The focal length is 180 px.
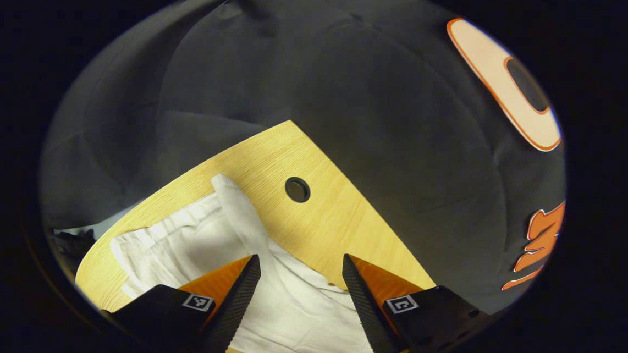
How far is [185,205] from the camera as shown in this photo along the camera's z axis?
210mm

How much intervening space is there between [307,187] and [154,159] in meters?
0.48

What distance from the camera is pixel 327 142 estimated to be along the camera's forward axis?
433mm

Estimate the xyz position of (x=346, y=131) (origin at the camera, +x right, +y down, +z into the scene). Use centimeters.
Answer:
(7.3, -11.3, 37.4)

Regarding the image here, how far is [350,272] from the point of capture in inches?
4.48

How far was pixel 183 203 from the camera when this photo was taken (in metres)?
0.21

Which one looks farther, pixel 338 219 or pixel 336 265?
pixel 338 219

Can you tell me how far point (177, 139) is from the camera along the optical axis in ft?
1.20

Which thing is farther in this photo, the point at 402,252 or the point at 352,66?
the point at 402,252

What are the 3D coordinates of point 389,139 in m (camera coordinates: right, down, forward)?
(0.150, -0.085, 0.322)

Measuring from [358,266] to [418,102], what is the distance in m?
0.29

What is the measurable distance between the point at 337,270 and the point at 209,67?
0.54m

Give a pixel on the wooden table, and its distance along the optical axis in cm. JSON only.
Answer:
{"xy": [336, 226], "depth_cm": 36.7}

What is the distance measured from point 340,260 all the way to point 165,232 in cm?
32.5

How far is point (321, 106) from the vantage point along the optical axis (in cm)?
36.6

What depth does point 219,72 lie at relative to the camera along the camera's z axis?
0.879 ft

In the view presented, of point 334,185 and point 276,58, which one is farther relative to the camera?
point 334,185

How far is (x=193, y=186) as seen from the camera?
0.23 m
